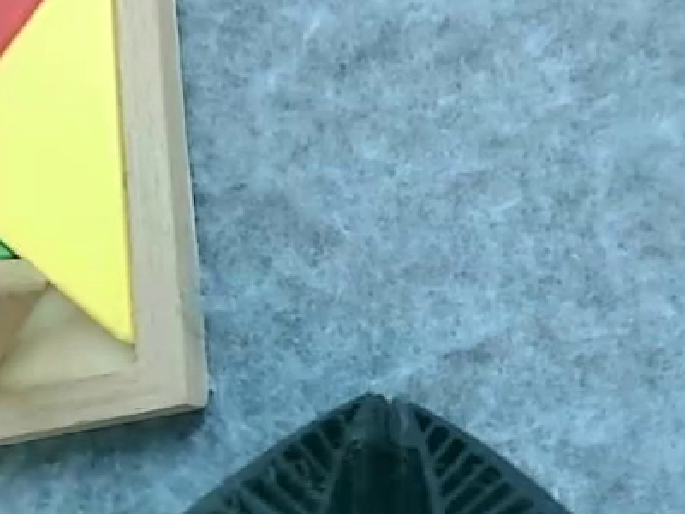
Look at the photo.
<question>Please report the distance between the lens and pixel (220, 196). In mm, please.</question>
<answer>I'd say 166 mm.</answer>
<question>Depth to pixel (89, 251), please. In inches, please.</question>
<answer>Close to 6.4 in.</answer>
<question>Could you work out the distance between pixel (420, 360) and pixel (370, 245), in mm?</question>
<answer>That's roughly 25 mm.</answer>
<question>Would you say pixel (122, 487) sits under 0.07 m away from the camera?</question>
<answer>No</answer>
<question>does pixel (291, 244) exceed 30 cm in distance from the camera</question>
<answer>No</answer>
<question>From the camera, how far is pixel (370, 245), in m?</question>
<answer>0.152 m from the camera.</answer>
